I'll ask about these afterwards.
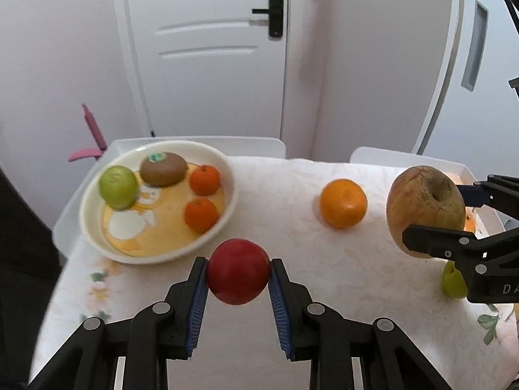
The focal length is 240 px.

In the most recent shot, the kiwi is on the left.
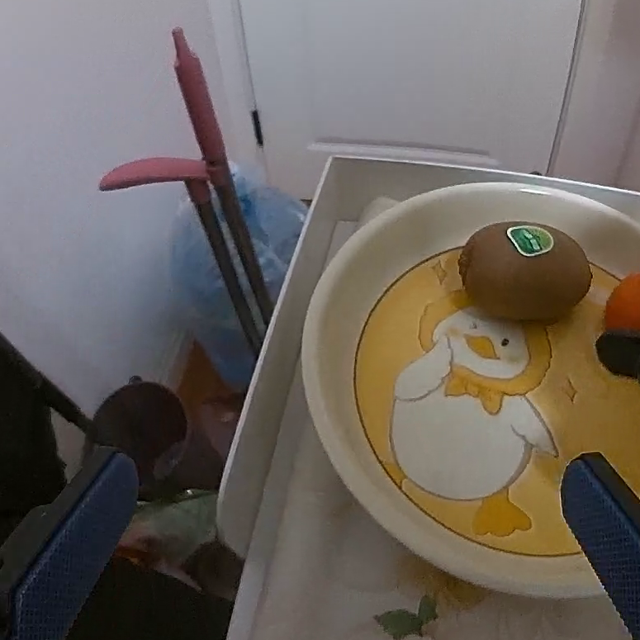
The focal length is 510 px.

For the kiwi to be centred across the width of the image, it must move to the left.
